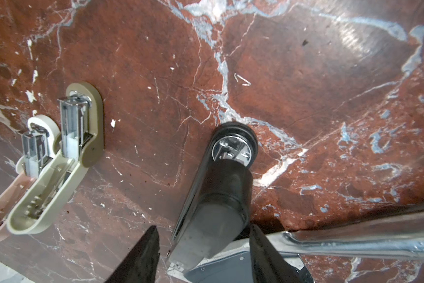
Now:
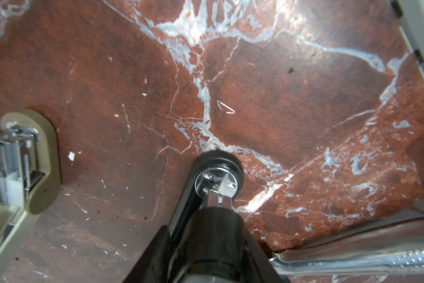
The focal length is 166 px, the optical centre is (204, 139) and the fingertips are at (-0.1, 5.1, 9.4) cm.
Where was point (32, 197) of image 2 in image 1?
[84, 152]
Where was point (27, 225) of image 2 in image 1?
[79, 175]
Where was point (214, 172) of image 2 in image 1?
[230, 140]
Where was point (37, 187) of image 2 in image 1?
[87, 145]
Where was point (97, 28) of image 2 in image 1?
[138, 12]
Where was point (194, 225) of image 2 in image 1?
[207, 173]
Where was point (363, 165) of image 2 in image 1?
[384, 143]
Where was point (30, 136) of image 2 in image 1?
[85, 102]
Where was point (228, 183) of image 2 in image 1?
[242, 152]
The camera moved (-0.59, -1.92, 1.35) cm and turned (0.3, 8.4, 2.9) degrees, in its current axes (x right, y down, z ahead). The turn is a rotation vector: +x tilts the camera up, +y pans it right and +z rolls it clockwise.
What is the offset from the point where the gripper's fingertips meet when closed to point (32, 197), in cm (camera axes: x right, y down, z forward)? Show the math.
In image 1: (84, 152)
Lens distortion: small
Corrected for the turn = (84, 152) rotated by (-0.3, -8.4, -2.9) degrees = (43, 162)
Parallax in y = 162 - 197 = -35 px
Pixels from centre = 162 - 139 = 23 px
Depth = (focal length * move down - pixels from centre * move ahead) / parallax = (166 * (-1.92) - 23 * 1.35) / (-35) = (-318.72 - 31.05) / (-35) = -349.77 / (-35) = 10.0 cm
Right of the camera: about -10.4 cm
Down from the camera: about 3.3 cm
From the fingertips = (right, down, depth) - fingertips = (-10.4, 3.3, 10.0) - (-0.1, 5.1, 9.4) = (-10.3, -1.8, 0.6) cm
Would the fingertips close on that exact spot? no
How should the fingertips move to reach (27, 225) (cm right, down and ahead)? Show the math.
In image 1: (79, 175)
Lens distortion: small
Corrected for the turn = (79, 175) rotated by (-0.3, -8.4, -2.9) degrees = (38, 189)
Parallax in y = 189 - 225 = -36 px
Pixels from centre = 189 - 139 = 50 px
Depth = (focal length * move down - pixels from centre * move ahead) / parallax = (166 * (-1.92) - 50 * 1.35) / (-36) = (-318.72 - 67.5) / (-36) = -386.22 / (-36) = 10.7 cm
Right of the camera: about -11.4 cm
Down from the camera: about 5.2 cm
From the fingertips = (right, down, depth) - fingertips = (-11.4, 5.2, 10.7) - (-0.1, 5.1, 9.4) = (-11.3, 0.1, 1.3) cm
Would the fingertips close on that exact spot? no
